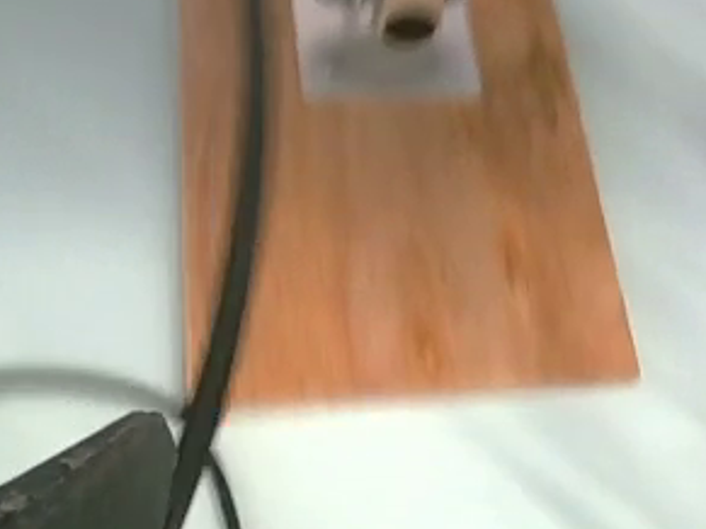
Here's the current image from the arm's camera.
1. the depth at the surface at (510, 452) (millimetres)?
448 millimetres.
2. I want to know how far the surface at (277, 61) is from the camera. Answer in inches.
20.5 inches.
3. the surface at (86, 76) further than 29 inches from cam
No.
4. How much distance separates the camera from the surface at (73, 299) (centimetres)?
46.1 centimetres.
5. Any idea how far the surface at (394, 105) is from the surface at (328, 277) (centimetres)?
11.0 centimetres.
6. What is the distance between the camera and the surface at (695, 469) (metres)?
0.454 metres.
